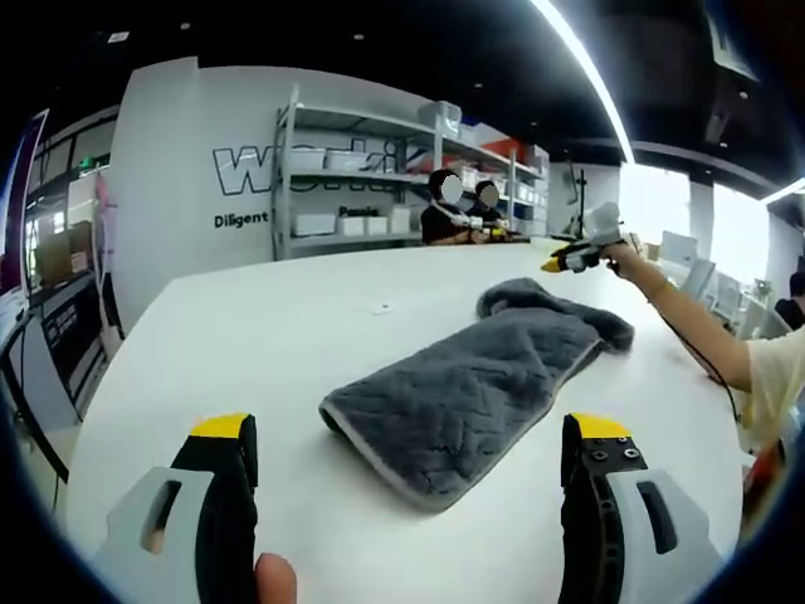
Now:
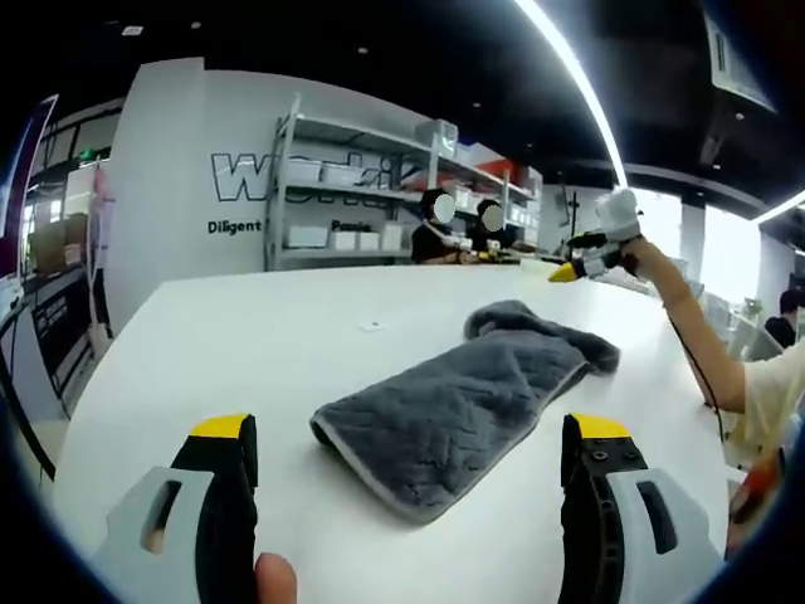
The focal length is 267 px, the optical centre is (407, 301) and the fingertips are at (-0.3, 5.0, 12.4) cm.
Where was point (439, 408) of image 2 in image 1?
[452, 391]
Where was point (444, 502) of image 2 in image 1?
[458, 489]
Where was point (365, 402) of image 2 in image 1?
[375, 386]
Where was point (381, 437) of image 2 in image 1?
[392, 423]
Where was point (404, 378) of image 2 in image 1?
[416, 360]
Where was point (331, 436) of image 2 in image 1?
[340, 422]
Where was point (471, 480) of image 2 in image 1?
[486, 465]
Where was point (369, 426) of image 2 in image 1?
[379, 411]
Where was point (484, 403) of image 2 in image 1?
[499, 383]
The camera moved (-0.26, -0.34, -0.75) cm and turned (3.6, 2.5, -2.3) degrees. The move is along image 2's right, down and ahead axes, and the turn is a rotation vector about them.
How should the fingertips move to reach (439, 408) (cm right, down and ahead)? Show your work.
Same point in image 1: (452, 391)
Lens distortion: small
Corrected for the turn = (452, 391) rotated by (-3.6, -2.5, 2.3) degrees = (437, 411)
Shift in y = 411 − 408 = 3 px, too small to triangulate
Estimated depth ≈ 18.7 cm
Right of the camera ≈ 2.4 cm
Down from the camera ≈ 7.9 cm
From the fingertips = (right, down, depth) − fingertips = (2.4, 7.9, 18.7) − (-0.3, 5.0, 12.4) = (2.7, 2.9, 6.3) cm
Is that point where the fingertips would close? no
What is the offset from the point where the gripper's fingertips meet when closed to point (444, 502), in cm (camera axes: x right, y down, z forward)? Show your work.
Same point in image 1: (458, 489)
Lens distortion: too large to triangulate
Estimated depth ≈ 13.1 cm
Right of the camera ≈ 2.3 cm
Down from the camera ≈ 12.5 cm
From the fingertips = (right, down, depth) − fingertips = (2.3, 12.5, 13.1) − (-0.3, 5.0, 12.4) = (2.6, 7.5, 0.7) cm
Is that point where the fingertips would close? no
